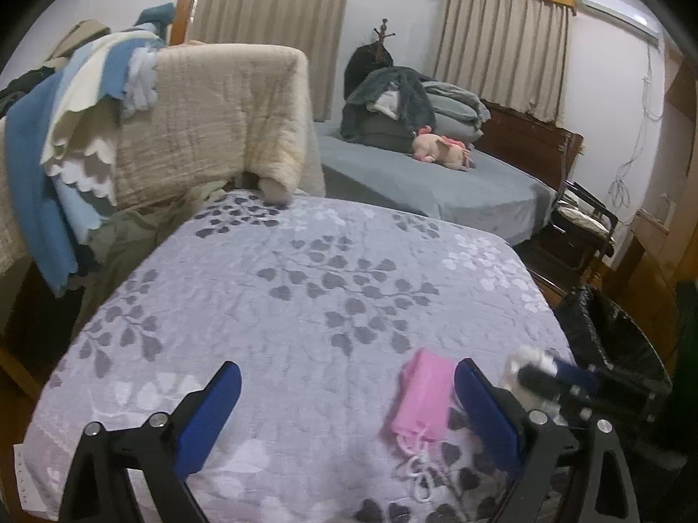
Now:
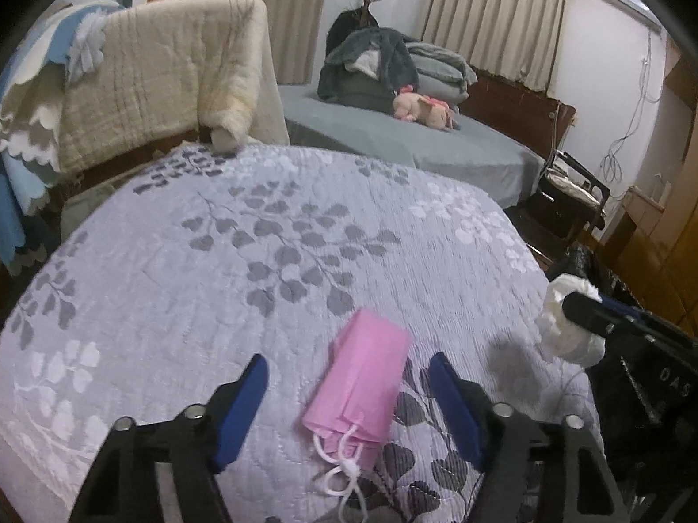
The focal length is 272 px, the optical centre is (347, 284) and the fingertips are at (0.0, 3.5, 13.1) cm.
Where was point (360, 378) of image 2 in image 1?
[425, 397]
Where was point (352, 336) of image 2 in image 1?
[418, 369]
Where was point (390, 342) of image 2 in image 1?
[443, 372]
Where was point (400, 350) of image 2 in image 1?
[450, 377]
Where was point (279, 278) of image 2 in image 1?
[352, 325]
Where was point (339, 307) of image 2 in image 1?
[401, 347]
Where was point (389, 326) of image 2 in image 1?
[442, 361]
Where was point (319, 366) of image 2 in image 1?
[392, 391]
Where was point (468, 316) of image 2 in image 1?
[493, 351]
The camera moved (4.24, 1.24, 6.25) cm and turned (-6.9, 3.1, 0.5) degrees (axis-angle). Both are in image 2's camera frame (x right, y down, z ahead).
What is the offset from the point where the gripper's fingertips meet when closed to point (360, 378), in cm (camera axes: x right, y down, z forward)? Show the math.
In image 1: (425, 397)
Lens distortion: too large to triangulate
Estimated depth ≈ 13.2 cm
Right of the camera ≈ 0.6 cm
Down from the camera ≈ 4.8 cm
Offset = (right, down, depth) − fingertips = (0.6, 4.8, 13.2) − (0.0, 3.5, 13.1) = (0.6, 1.3, 0.1) cm
Would the fingertips close on that exact spot? maybe
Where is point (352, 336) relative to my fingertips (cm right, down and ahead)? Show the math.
In image 1: (418, 369)
Lens distortion: too large to triangulate
Estimated depth ≈ 14.9 cm
Right of the camera = (x − centre x) × depth ÷ focal length = (352 − 347) × 14.9 ÷ 272 = 0.3 cm
Down from the camera = (y − centre y) × depth ÷ focal length = (336 − 284) × 14.9 ÷ 272 = 2.8 cm
Offset = (right, down, depth) − fingertips = (0.3, 2.8, 14.9) − (0.0, 3.5, 13.1) = (0.3, -0.7, 1.8) cm
Would the fingertips close on that exact spot? no
